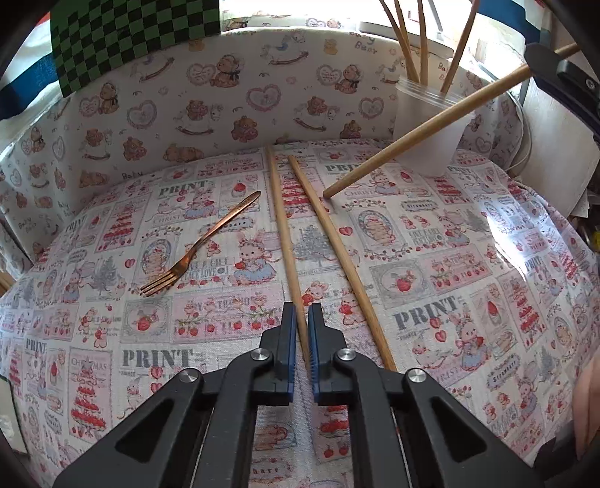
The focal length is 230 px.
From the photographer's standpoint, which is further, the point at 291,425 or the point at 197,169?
the point at 197,169

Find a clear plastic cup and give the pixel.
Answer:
(430, 151)

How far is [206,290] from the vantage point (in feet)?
0.458

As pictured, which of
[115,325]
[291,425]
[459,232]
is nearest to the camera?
[291,425]

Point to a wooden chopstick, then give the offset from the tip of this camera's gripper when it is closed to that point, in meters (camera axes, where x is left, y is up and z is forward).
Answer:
(281,225), offset (0.013, 0.054, 0.042)

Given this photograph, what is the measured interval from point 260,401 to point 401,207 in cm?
19.0

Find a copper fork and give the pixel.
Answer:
(202,240)

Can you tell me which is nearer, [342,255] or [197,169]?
[342,255]

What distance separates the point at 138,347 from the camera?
0.365 ft

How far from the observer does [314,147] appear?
252 mm

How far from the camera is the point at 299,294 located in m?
0.140

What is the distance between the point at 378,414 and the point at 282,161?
0.767ft

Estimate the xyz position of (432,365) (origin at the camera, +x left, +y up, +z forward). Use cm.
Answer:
(-8.0, -6.9, 10.9)

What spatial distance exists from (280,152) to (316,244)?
137 mm

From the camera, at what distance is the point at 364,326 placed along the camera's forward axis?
12.7 centimetres

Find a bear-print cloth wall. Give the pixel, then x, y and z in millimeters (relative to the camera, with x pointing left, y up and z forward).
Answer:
(224, 105), at (77, 152, 197)

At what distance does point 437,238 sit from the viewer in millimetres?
172

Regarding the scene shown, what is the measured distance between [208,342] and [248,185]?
5.67 inches

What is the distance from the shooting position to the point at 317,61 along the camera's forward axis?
0.586 feet

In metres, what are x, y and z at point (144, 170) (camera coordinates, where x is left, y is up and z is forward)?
(0.186, 0.097, 0.222)

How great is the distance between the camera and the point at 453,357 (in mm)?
110
